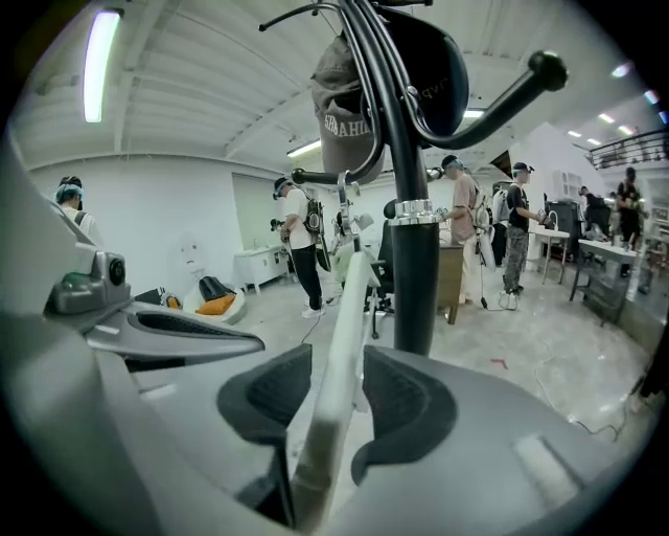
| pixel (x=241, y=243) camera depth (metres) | 3.01 |
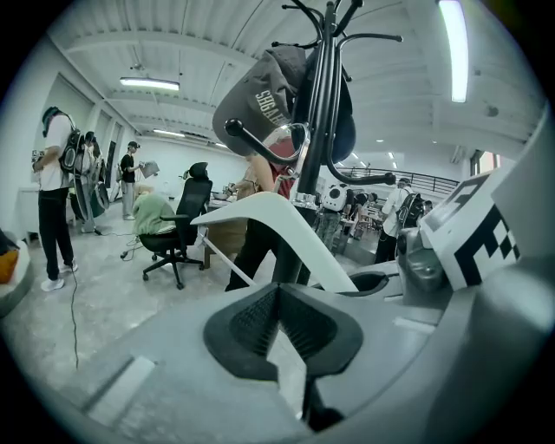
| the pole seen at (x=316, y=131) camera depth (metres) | 0.19 |
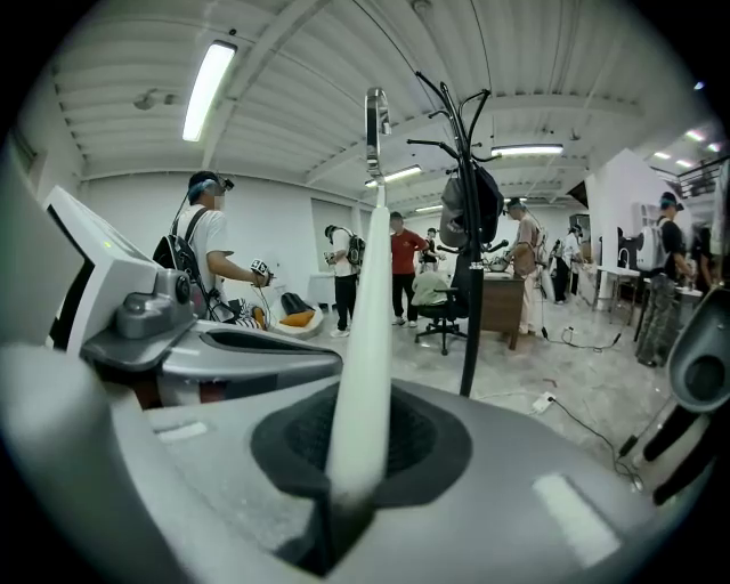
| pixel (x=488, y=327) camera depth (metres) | 1.63 |
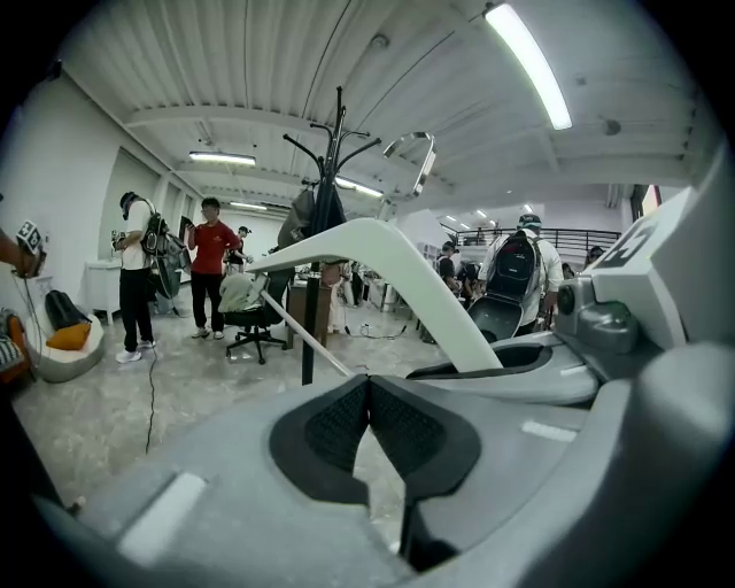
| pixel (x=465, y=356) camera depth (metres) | 0.09 |
